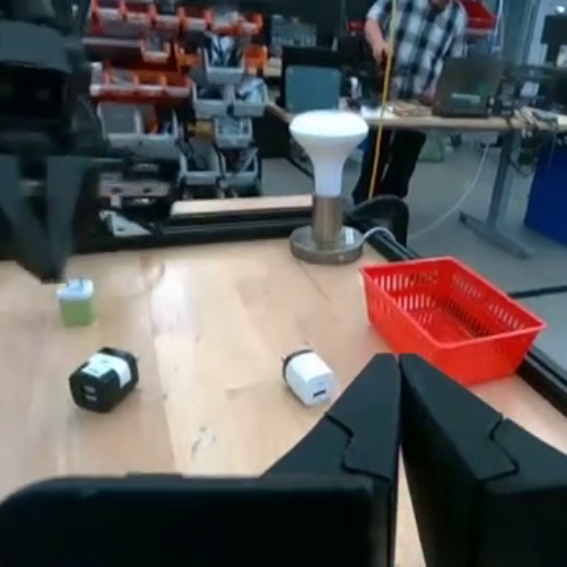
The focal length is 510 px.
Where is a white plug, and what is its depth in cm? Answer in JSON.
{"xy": [309, 380], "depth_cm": 39.2}
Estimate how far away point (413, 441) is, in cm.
8.4
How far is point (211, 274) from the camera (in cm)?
60.0
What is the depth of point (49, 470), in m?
0.328
